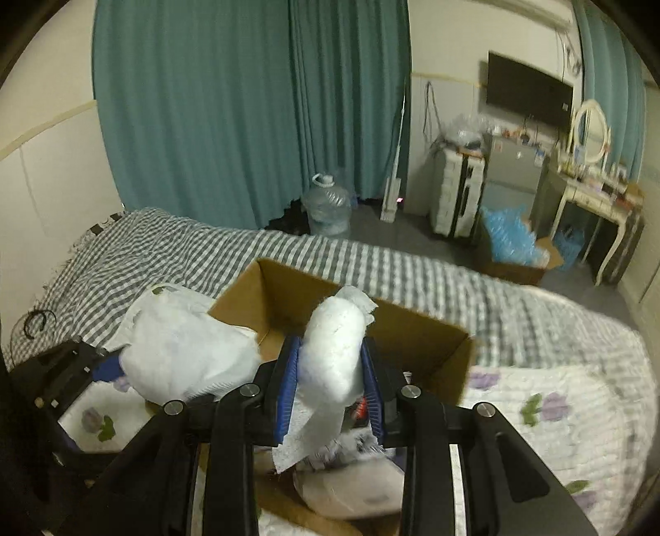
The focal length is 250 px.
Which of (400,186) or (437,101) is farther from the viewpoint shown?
(400,186)

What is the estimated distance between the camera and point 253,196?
1.599 m

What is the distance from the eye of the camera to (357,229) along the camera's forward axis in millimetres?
1850

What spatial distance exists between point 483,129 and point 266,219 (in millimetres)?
1667

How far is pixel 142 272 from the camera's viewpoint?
0.434 m

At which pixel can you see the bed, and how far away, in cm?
(173,247), 51.6 cm

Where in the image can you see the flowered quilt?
(553,395)

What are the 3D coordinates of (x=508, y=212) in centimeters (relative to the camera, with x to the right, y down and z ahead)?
(102.6, -36.4, 115.8)

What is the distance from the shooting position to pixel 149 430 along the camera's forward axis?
0.052 metres

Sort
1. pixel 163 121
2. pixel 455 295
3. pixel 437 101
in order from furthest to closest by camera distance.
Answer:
pixel 437 101
pixel 163 121
pixel 455 295

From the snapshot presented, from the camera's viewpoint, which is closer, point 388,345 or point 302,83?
point 388,345

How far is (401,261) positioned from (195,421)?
390 mm

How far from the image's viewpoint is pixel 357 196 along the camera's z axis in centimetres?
214.0

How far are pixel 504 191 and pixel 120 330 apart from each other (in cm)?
187.3

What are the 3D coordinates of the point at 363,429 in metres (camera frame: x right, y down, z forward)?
(0.022, 0.100, 0.144)

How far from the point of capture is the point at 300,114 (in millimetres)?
1763

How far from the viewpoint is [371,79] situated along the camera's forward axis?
150.0cm

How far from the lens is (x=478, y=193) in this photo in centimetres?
134.2

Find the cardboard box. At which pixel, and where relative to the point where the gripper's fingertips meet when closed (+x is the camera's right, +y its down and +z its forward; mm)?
(425, 334), offset (82, 14, 78)

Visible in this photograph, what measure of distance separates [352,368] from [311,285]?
0.140 metres
